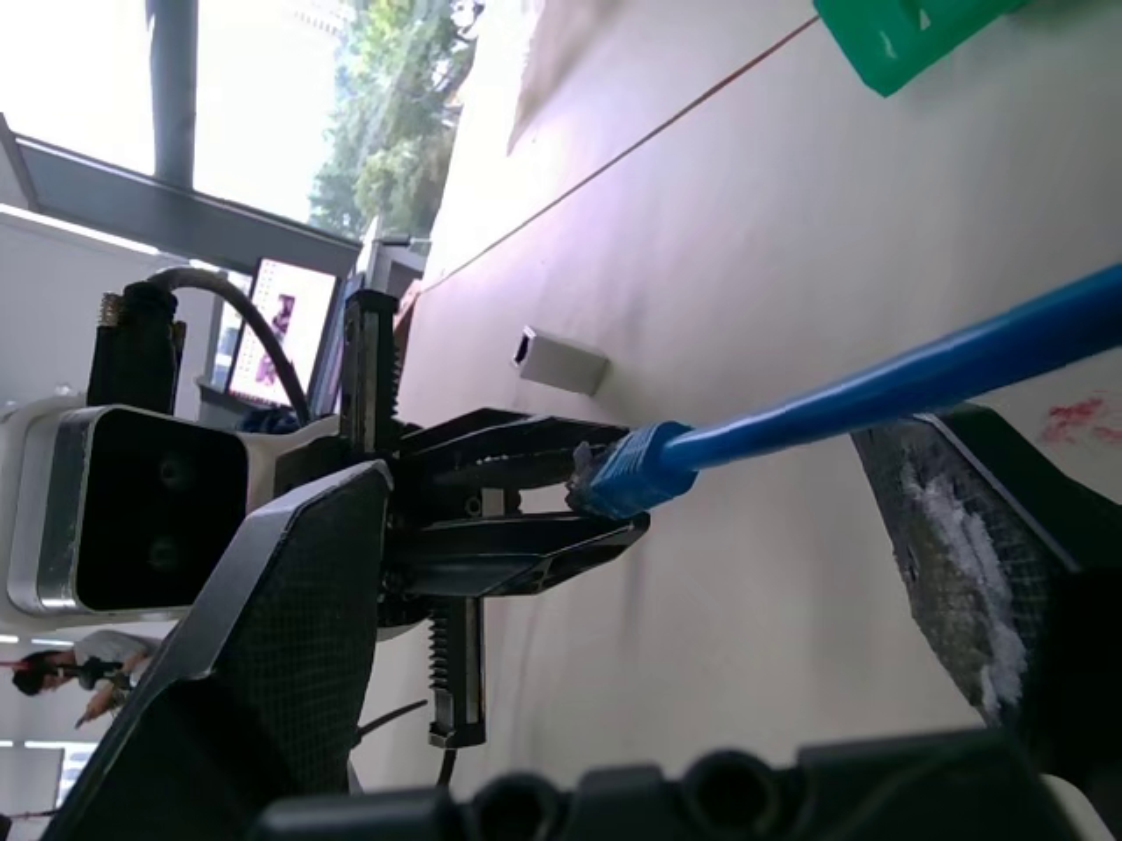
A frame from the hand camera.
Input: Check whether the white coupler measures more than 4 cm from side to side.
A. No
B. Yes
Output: A
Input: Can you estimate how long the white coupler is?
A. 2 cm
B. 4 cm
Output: B
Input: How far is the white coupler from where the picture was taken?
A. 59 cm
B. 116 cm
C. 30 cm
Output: C
